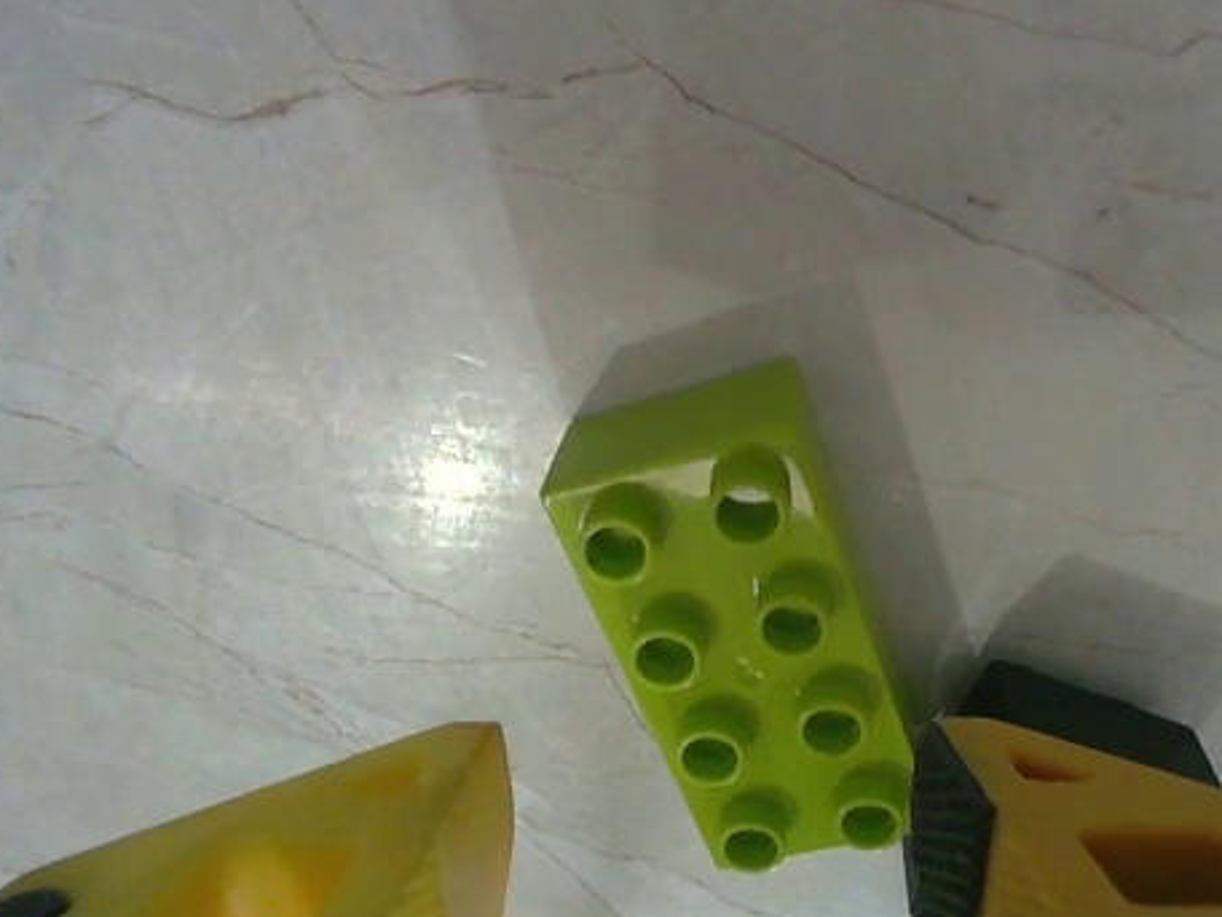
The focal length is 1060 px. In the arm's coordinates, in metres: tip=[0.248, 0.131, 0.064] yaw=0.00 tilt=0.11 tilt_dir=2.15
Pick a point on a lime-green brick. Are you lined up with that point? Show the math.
Lime-green brick: at (724, 634)
Going straight down, the gripper lands at: (730, 572)
Offset right in the image ≈ 0.000 m
Offset up in the image ≈ -0.009 m
Image right, in the arm's axes = (cos(yaw), sin(yaw)) = (cos(0.00), sin(0.00)) = (1.000, 0.000)
Image up, in the arm's axes = (-sin(yaw), cos(yaw)) = (0.000, 1.000)
Move = offset right × image right + offset up × image up = 0.000 × (1.000, 0.000) + (-0.009) × (0.000, 1.000) = (0.000, -0.009) m
New position = tip + move = (0.248, 0.131) + (0.000, -0.009) = (0.248, 0.122) m
Length of the move = √(0.000² + (-0.009)²) = 0.009 m
Lined up (within 0.02 m)? 0.009 < 0.02, so yes
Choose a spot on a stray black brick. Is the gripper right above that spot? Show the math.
Stray black brick: at (1075, 706)
Going straight down, the gripper lands at: (730, 572)
Offset right in the image ≈ 0.046 m
Offset up in the image ≈ -0.026 m
Image right, in the arm's axes = (cos(yaw), sin(yaw)) = (cos(0.00), sin(0.00)) = (1.000, 0.000)
Image up, in the arm's axes = (-sin(yaw), cos(yaw)) = (0.000, 1.000)
Move = offset right × image right + offset up × image up = 0.046 × (1.000, 0.000) + (-0.026) × (0.000, 1.000) = (0.046, -0.026) m
New position = tip + move = (0.248, 0.131) + (0.046, -0.026) = (0.294, 0.105) m
Length of the move = √(0.046² + (-0.026)²) = 0.053 m
Lined up (within 0.02 m)? 0.053 ≥ 0.02, so no
